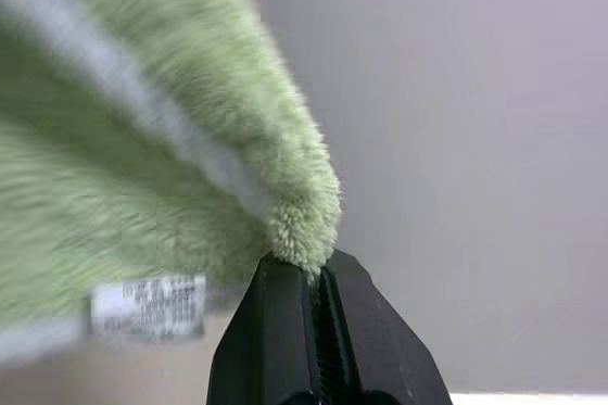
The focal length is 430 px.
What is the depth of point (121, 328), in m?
0.090
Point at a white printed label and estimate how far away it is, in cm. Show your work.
Position in the image: (165, 305)
Endpoints: (91, 307), (204, 307)
Apparent size = 204 - 91 = 113 px
Real size ≈ 2.3 cm
Distance = focal length * real size / apparent size = 430 * 2.3 / 113 = 8.8 cm
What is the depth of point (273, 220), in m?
0.080
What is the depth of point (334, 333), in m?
0.070
